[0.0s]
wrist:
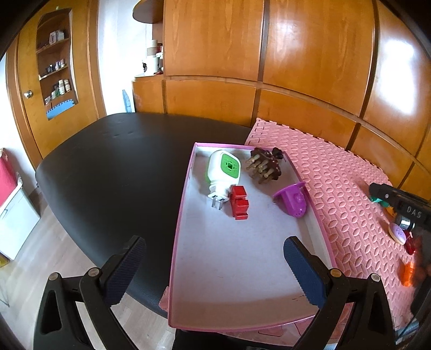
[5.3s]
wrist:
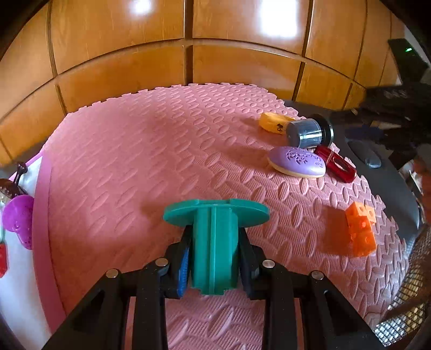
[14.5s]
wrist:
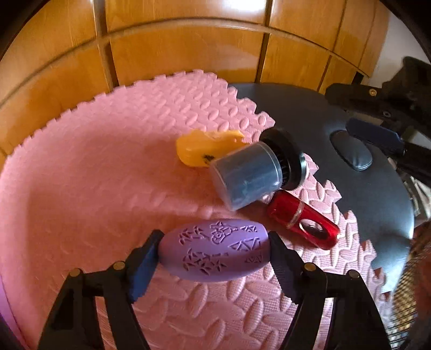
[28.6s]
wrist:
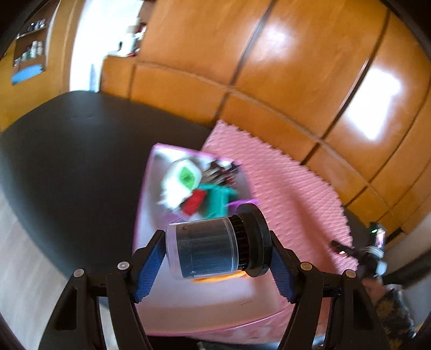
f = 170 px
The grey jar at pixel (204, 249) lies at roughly 9.8 cm from the camera.
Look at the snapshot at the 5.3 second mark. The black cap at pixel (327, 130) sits 18.3 cm from the camera.
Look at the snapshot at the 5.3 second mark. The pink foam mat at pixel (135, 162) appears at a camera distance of 17.9 cm.
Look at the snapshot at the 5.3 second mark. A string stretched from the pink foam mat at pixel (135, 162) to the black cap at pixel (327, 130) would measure 25.7 cm.
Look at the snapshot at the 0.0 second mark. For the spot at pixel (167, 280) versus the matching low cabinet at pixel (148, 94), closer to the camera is the spot at pixel (167, 280).
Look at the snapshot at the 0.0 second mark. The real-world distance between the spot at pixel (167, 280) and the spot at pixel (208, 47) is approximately 65.2 cm.
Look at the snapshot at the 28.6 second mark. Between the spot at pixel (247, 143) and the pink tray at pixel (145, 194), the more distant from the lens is the spot at pixel (247, 143).
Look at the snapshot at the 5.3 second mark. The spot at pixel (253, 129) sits 24.0 cm from the camera.
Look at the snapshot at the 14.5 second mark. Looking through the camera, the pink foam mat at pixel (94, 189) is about 13.7 cm away.
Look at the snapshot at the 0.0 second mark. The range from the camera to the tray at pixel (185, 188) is 22.5 cm.
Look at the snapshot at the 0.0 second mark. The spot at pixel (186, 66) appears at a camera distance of 49.5 cm.
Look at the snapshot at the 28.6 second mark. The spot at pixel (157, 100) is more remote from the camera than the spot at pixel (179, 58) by 12.2 cm.
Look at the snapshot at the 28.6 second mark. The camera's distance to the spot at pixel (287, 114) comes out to 48.6 cm.
